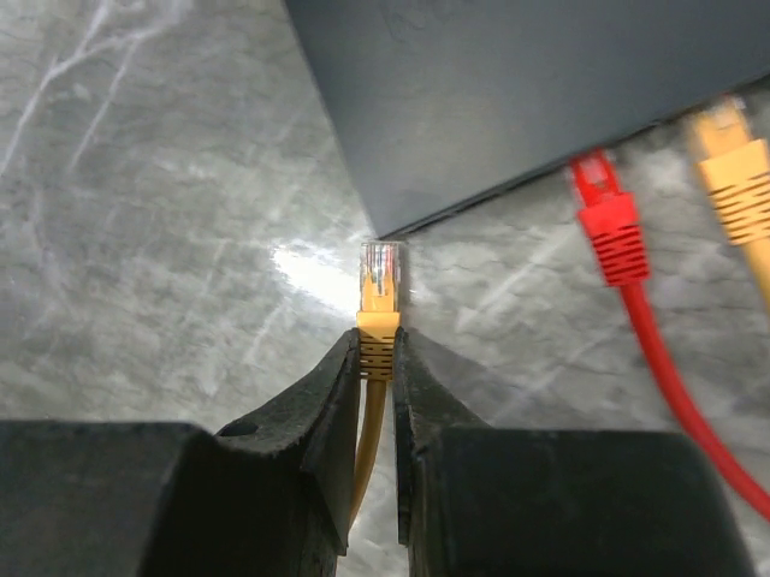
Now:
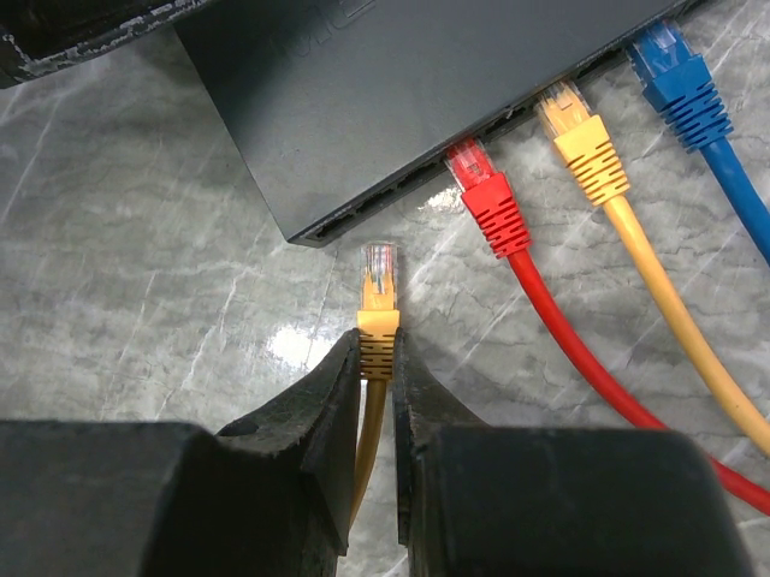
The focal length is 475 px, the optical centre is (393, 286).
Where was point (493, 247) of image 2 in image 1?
[607, 273]
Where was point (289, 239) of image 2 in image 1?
[379, 237]
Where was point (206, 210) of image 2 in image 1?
[284, 183]
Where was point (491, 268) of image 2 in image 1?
[591, 289]
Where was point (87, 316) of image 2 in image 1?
[152, 275]
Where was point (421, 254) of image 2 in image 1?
[514, 262]
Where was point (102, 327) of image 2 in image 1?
[167, 289]
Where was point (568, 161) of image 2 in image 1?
[712, 189]
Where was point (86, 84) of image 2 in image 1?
[165, 27]
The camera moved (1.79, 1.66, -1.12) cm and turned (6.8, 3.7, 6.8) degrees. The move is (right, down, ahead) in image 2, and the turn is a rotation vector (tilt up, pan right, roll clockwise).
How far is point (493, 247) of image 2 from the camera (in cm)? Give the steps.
In image 1: (607, 273)
Lens distortion: small
With the camera's turn undone = (607, 273) rotated by (-6.8, -3.7, -6.8) degrees = (572, 306)
Shift in x = 572 - 493 = 79 px
Pixels from centre = 572 - 393 = 179 px
Depth = (focal length * move right - pixels from centre * move ahead) / shift = (475 * 1.79 - 179 * (-1.12)) / 79 = (850.25 - (-200.48)) / 79 = 1050.73 / 79 = 13.3 cm
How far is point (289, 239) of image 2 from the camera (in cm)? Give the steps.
In image 1: (379, 237)
Lens distortion: small
With the camera's turn undone = (379, 237) rotated by (-6.8, -3.7, -6.8) degrees = (346, 297)
Shift in y = 297 - 239 = 58 px
Pixels from centre = 297 - 286 = 11 px
Depth = (focal length * move down - pixels from centre * move ahead) / shift = (475 * 1.66 - 11 * (-1.12)) / 58 = (788.5 - (-12.32)) / 58 = 800.82 / 58 = 13.8 cm
